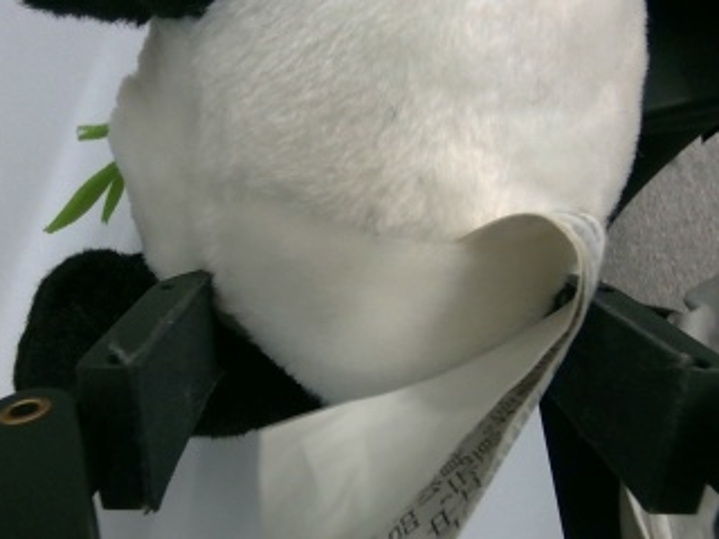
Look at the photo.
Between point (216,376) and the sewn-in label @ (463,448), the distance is 50mm.
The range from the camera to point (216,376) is 98mm.
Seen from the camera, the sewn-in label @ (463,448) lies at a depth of 79mm.
